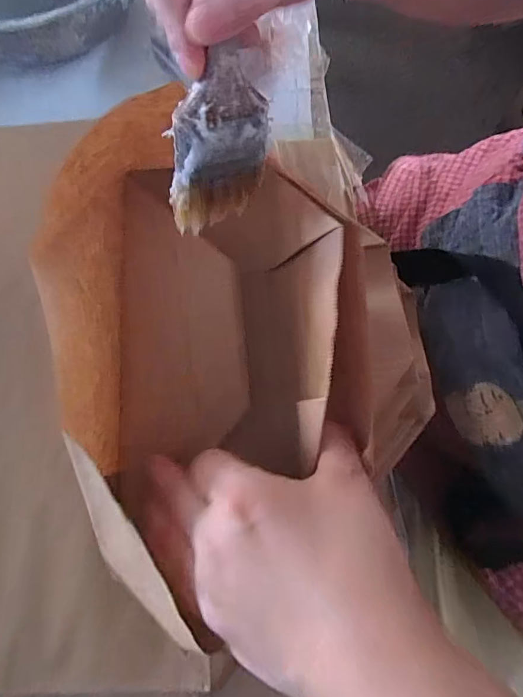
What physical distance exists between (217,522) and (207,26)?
0.660ft

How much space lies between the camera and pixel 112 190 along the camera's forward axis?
0.944 feet

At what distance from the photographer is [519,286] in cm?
29.9

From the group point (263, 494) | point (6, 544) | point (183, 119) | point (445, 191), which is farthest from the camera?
point (445, 191)

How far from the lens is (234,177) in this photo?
8.18 inches

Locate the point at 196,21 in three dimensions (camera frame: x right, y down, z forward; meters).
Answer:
(-0.024, -0.123, 0.139)

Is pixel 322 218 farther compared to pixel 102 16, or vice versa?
pixel 102 16

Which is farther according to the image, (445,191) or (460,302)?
(445,191)

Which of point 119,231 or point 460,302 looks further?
point 460,302

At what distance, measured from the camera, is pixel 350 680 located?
177 mm

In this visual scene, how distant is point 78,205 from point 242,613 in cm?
22.2

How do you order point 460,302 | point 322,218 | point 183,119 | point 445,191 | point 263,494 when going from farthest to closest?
point 445,191 > point 460,302 > point 322,218 > point 263,494 > point 183,119

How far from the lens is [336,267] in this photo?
21.9cm

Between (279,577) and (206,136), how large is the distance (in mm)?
182

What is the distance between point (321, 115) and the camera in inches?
14.39

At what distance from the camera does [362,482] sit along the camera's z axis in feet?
0.707

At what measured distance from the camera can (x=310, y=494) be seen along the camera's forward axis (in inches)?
8.19

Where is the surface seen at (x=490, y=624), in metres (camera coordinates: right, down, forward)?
(0.161, 0.184, 0.370)

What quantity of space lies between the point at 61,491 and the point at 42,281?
135mm

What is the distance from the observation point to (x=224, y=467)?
21.9cm

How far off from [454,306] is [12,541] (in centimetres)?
32.5

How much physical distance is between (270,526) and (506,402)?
0.204m

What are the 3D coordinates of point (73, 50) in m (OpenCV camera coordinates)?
(-0.174, -0.277, 0.343)
